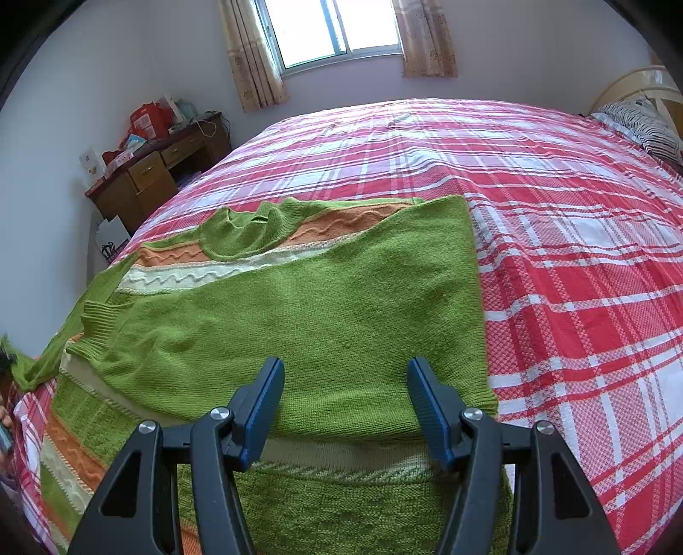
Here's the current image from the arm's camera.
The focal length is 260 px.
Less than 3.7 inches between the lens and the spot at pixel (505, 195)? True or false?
False
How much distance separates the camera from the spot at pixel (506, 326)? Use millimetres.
Roughly 124 millimetres
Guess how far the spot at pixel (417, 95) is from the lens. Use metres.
Roughly 1.425 metres
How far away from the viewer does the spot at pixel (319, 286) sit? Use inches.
Roughly 6.5 inches
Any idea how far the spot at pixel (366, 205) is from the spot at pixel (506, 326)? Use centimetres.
Roughly 14.7 centimetres
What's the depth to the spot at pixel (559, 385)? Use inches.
Roughly 3.4 inches
